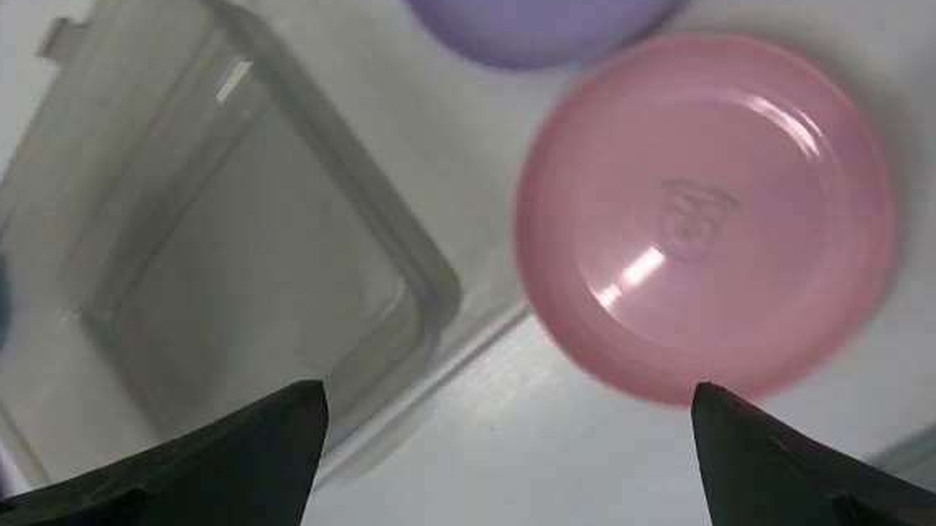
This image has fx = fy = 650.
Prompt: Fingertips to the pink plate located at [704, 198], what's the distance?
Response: Around 24.6 cm

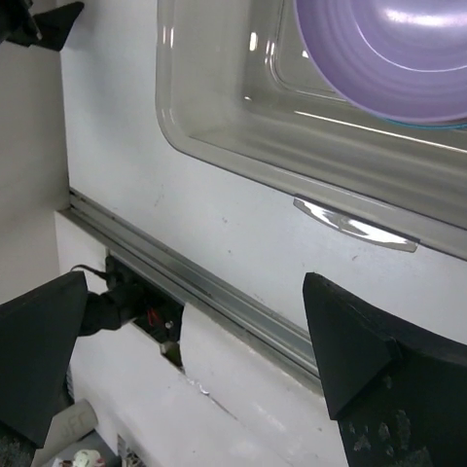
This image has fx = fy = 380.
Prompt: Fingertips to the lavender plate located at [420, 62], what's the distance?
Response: Around 21.4 cm

